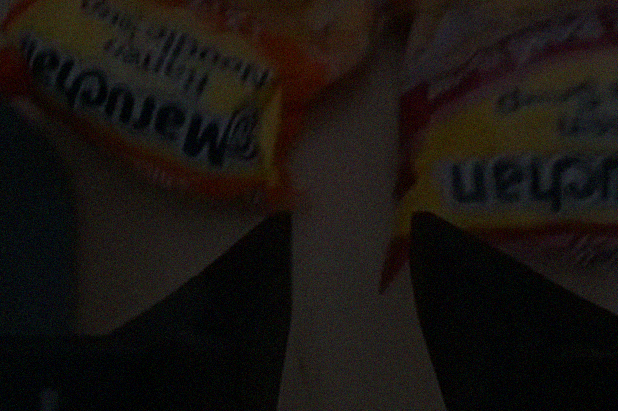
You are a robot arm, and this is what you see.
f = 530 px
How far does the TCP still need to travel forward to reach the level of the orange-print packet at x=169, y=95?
Roughly 54 millimeters.
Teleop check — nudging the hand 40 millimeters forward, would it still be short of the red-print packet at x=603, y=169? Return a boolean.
False
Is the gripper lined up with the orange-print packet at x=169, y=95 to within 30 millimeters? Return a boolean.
False
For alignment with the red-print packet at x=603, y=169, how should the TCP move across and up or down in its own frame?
Just 64 millimeters to the right and 4 millimeters up.
